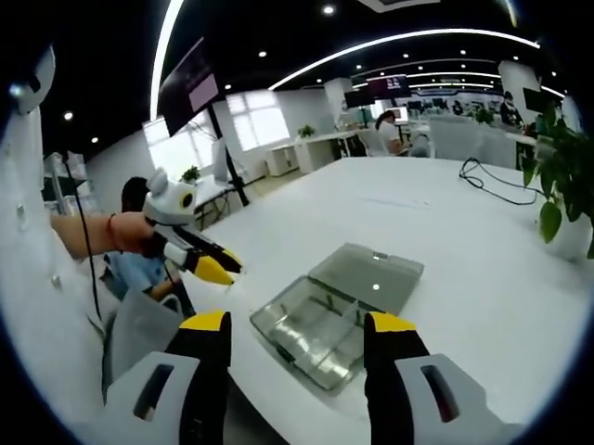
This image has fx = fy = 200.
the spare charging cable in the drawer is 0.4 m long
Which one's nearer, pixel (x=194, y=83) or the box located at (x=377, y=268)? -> Between the box located at (x=377, y=268) and pixel (x=194, y=83), the nearer to the camera turns out to be the box located at (x=377, y=268).
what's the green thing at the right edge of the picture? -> a leafy plant
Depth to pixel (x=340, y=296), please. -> Looking through the camera, pixel (x=340, y=296) is about 26.6 centimetres away.
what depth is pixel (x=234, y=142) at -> Pixel (x=234, y=142) lies at roughly 460.7 centimetres from the camera.
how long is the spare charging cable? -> the spare charging cable is 0.4 m long.
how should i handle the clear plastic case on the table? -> gently, without straining the hinge
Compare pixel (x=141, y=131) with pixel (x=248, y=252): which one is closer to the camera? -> Between pixel (x=141, y=131) and pixel (x=248, y=252), the one more in the foreground is pixel (x=248, y=252).
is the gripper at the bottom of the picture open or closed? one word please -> open
